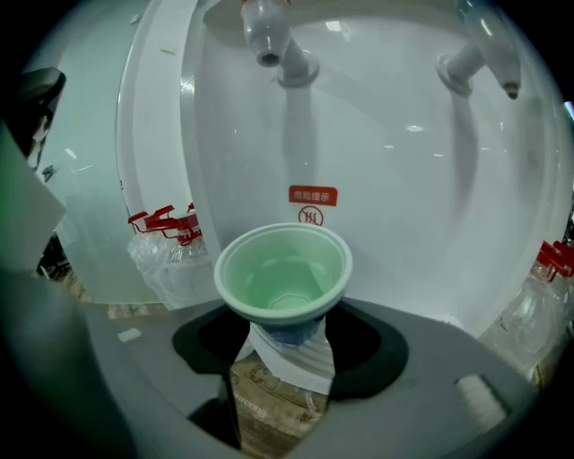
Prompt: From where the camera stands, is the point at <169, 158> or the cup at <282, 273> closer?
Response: cup at <282, 273>

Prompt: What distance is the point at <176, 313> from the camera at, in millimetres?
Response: 52

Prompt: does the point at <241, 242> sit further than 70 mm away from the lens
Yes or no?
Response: Yes.

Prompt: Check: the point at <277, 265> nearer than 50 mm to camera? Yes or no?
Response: No.

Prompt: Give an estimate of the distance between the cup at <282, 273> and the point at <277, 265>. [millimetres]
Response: 8

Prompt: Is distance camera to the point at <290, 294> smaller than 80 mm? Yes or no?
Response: No.

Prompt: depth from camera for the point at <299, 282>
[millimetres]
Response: 99

